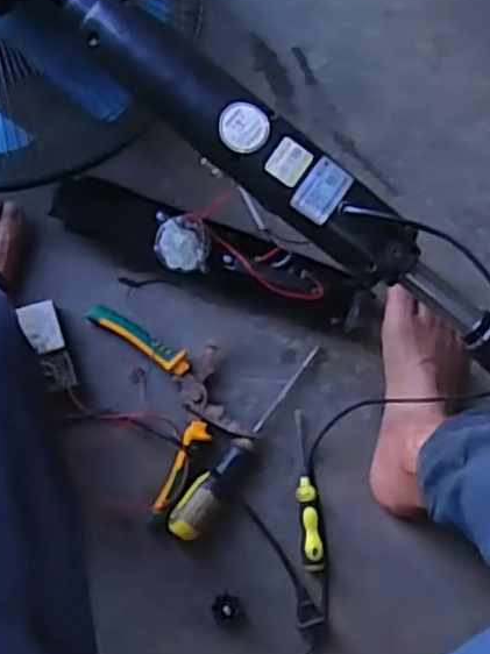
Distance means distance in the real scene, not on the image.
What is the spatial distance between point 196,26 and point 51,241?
24.3 cm

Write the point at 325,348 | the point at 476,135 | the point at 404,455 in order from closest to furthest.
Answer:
the point at 404,455, the point at 325,348, the point at 476,135

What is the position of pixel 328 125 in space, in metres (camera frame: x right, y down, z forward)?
(0.089, -0.214, 0.845)

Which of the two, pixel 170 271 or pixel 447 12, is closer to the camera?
pixel 170 271

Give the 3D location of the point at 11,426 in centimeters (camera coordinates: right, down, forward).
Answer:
(-9.4, 4.0, 31.0)

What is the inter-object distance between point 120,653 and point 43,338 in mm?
307

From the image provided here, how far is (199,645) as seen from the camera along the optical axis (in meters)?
0.725

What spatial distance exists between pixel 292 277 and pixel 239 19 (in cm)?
28.5

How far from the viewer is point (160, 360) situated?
732 millimetres

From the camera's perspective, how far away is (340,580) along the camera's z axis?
766 millimetres

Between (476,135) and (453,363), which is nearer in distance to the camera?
(453,363)

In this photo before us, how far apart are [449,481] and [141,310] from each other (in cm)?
32.8

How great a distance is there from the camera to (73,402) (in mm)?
710

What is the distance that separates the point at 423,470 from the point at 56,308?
366 millimetres

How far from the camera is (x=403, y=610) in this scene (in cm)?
76.1

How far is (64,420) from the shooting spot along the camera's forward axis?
2.339ft

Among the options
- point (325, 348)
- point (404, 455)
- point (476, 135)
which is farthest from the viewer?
point (476, 135)

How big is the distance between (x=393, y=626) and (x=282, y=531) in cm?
15.0

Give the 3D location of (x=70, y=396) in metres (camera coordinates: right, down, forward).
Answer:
(-0.160, 0.064, 0.708)

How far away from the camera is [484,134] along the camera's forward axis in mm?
887

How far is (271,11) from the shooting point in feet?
2.767

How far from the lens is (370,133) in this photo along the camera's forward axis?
84.7 cm
